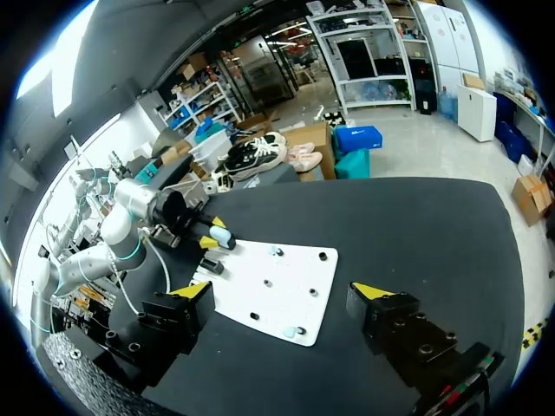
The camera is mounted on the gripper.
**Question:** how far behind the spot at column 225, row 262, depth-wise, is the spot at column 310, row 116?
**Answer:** about 246 centimetres

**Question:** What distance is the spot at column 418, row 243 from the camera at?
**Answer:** about 23 centimetres

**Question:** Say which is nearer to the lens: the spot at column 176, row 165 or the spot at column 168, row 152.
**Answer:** the spot at column 176, row 165

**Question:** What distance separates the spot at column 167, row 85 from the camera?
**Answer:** about 319 centimetres

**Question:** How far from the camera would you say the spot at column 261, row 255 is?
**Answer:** about 34 centimetres

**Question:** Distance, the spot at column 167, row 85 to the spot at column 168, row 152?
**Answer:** about 325 centimetres

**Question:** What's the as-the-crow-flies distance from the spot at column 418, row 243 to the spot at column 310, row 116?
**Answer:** about 318 centimetres

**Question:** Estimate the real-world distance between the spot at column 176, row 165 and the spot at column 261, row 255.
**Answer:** about 144 centimetres

